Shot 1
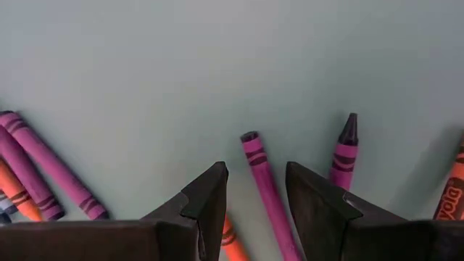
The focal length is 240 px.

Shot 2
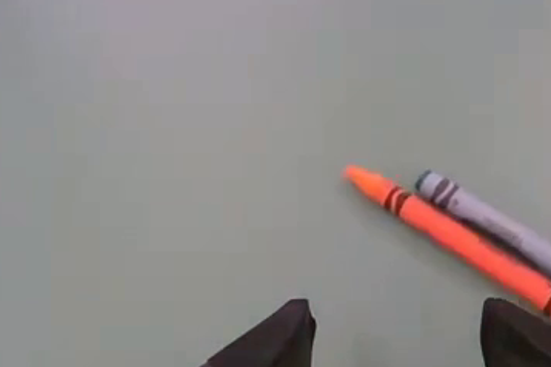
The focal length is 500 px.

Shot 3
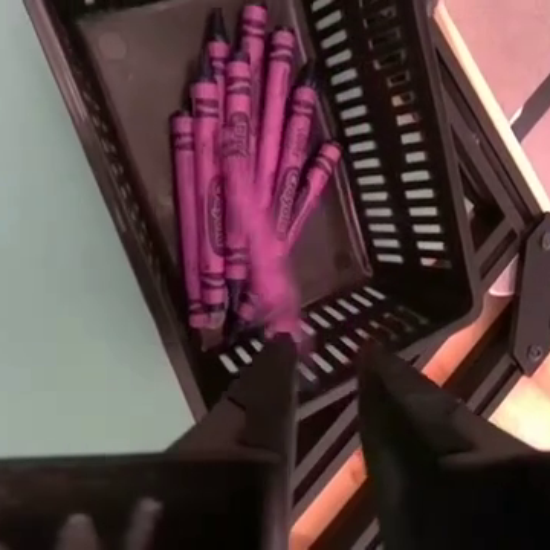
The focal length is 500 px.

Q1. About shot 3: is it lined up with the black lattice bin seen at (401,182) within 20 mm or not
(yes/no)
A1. no

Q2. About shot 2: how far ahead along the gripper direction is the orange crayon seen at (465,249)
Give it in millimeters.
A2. The orange crayon seen at (465,249) is 61 mm ahead.

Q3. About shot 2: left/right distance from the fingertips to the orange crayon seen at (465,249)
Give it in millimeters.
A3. Best guess: 28 mm to the right.

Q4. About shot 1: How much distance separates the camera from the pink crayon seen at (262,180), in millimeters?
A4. The depth is 109 mm.

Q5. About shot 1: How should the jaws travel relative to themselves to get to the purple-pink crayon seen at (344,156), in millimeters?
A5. Head 36 mm to the right, 12 mm up and 7 mm back.

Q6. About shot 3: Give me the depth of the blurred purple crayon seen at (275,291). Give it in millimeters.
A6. Roughly 197 mm.

